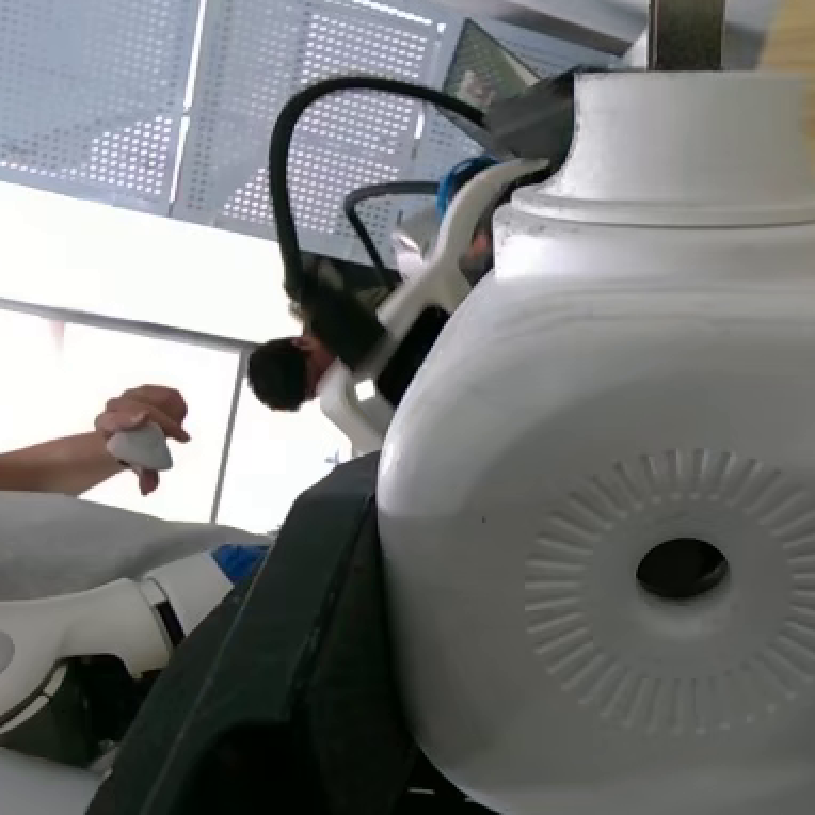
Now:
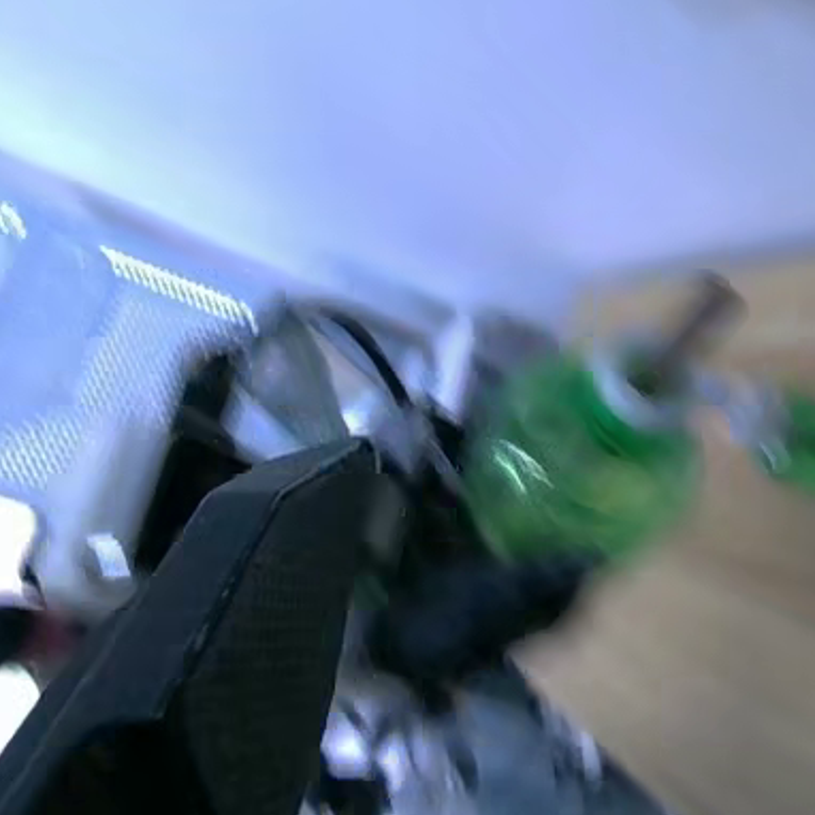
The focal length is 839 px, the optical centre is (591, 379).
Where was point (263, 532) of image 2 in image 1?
on the gripper
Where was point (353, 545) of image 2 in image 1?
on the gripper
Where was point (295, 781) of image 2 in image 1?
on the gripper
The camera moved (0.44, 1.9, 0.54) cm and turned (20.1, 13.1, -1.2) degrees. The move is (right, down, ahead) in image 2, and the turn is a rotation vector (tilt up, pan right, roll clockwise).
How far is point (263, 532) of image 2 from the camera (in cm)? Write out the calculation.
In image 1: it moves with the camera, so can't triangulate
Depth by eye ≈ 7.3 cm
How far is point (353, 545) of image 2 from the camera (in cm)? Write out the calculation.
In image 1: it moves with the camera, so can't triangulate
Depth by eye ≈ 9.6 cm
